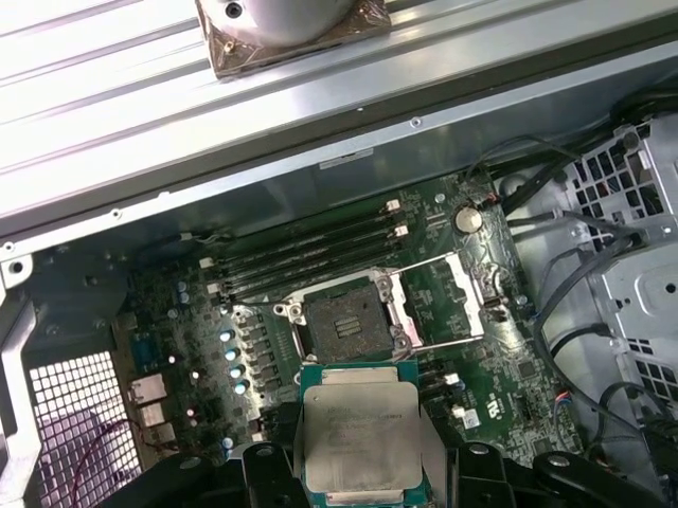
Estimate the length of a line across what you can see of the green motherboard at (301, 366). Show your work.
Actual size ≈ 28.7 cm
Edge pixels: (161, 401), (533, 309)
Size in pixels = √((533 − 161)² + (401 − 309)²) = 383 px
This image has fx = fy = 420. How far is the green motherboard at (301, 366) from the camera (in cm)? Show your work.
Distance = focal length × actual size / size in pixels = 420 × 28.7 / 383 = 31.5 cm
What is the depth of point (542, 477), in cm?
10.4
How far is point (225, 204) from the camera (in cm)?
24.9
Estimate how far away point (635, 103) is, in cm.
26.4
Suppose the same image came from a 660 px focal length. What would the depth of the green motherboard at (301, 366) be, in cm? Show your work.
Distance = focal length × actual size / size in pixels = 660 × 28.7 / 383 = 49.5 cm
